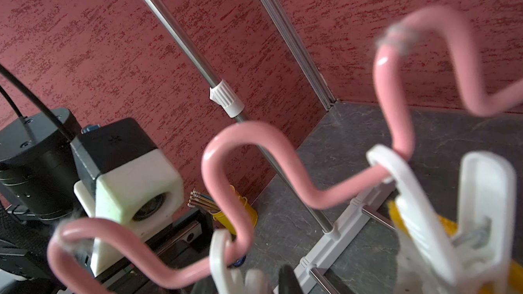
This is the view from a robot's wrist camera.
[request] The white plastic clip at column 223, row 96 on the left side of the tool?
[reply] Yep.
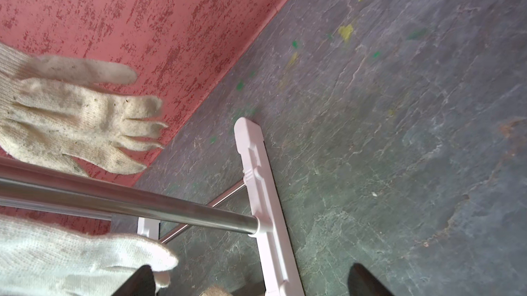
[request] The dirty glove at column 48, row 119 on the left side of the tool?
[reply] Yep.
